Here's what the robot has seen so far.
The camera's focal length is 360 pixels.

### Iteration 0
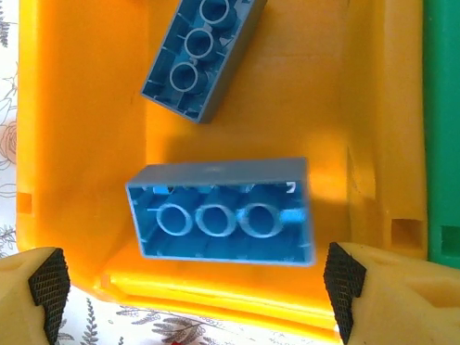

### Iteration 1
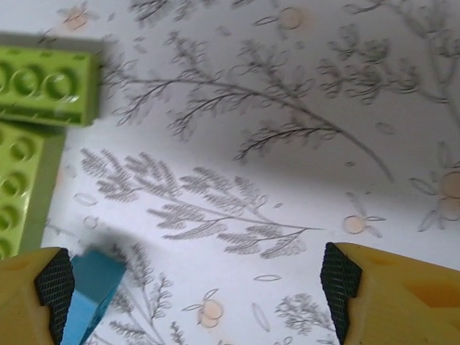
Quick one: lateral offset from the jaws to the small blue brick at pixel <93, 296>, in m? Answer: The TCP must translate sideways to align with the small blue brick at pixel <93, 296>, by 0.041 metres left.
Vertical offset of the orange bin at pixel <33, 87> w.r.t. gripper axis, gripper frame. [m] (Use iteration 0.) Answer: Looking through the wrist camera, the vertical separation between the gripper's forward line and the orange bin at pixel <33, 87> is 0.032 metres up.
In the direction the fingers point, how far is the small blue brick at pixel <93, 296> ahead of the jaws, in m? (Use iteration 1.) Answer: The remaining forward travel before the fingers are even with the small blue brick at pixel <93, 296> is 0.031 metres.
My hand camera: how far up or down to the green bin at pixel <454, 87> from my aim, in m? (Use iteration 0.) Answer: In the wrist view, the vertical jog that puts the tool tip in line with the green bin at pixel <454, 87> is 0.045 metres up.
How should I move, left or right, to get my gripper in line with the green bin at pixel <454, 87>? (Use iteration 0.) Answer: With the gripper as reference, the green bin at pixel <454, 87> sits to the right.
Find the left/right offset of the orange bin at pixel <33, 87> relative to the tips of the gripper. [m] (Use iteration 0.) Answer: The sideways correction needed to align the end effector with the orange bin at pixel <33, 87> is 0.054 metres left.
